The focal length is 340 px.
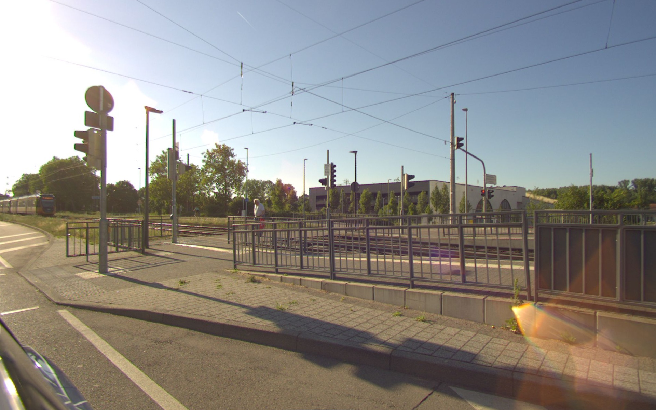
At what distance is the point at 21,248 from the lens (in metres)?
12.7

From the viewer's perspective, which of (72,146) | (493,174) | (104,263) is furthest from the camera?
(493,174)

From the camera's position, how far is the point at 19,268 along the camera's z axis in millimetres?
8432

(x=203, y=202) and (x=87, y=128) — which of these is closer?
(x=87, y=128)

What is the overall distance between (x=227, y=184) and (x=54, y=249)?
41210mm

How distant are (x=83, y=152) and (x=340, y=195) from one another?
4843 centimetres

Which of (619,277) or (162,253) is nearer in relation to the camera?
(619,277)

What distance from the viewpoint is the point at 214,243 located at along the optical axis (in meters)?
12.6

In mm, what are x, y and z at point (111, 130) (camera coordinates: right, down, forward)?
(-4832, -1640, 7794)

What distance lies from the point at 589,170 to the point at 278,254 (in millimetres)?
11698

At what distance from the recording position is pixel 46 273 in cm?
754

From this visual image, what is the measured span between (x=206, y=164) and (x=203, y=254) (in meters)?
45.0

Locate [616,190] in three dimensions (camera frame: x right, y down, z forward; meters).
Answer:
(26.05, -1.11, 30.20)

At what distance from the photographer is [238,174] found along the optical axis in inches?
2100

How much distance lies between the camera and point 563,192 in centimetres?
2970

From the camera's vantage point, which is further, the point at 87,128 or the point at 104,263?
the point at 104,263

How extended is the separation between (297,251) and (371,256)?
280 cm

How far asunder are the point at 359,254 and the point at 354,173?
34.1 feet

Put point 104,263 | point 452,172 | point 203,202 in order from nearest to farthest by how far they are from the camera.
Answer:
point 104,263
point 452,172
point 203,202

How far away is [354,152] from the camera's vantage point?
19.6 meters

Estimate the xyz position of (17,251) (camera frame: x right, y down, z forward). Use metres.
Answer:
(-10.64, 1.62, 11.86)

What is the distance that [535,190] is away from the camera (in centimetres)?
4576

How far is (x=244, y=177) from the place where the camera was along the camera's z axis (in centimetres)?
5509
